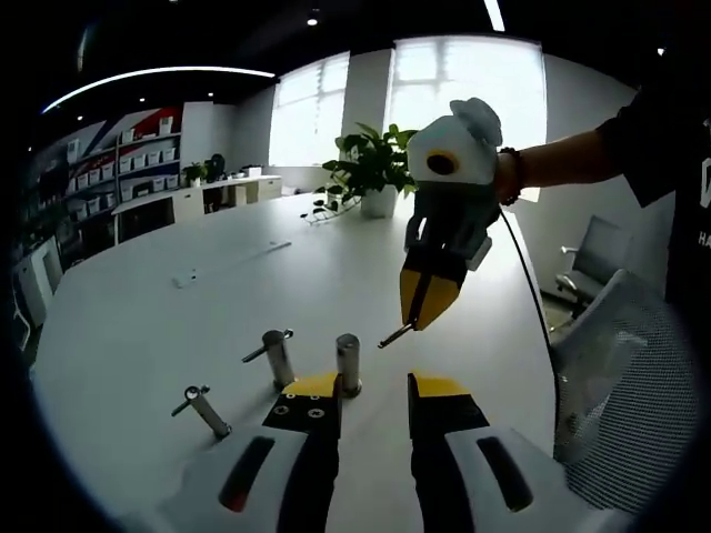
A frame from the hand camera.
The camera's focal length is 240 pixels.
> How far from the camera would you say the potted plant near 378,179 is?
75.8 centimeters.
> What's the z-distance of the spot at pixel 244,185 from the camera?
291.1 centimeters.
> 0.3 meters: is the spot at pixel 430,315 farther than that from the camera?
No.
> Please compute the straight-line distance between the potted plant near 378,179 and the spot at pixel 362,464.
77.4 centimeters.
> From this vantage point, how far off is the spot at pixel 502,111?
166.8 centimeters.
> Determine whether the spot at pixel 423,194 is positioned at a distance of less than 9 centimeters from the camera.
No.
